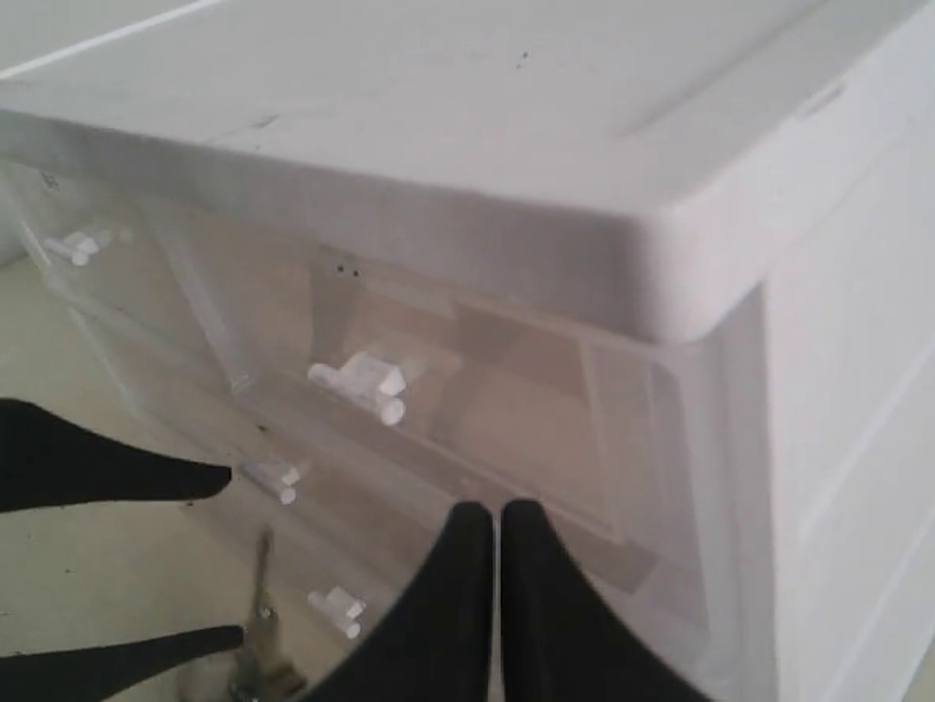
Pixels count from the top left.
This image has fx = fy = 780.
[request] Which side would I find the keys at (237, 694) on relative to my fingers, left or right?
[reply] The answer is left.
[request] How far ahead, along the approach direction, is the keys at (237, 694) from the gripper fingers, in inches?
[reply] 5.6 in from the fingertips.
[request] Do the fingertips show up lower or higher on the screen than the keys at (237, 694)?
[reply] In the photo, the fingertips appear higher than the keys at (237, 694).
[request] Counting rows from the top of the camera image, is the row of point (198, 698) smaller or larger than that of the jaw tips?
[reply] The row number is larger for point (198, 698).
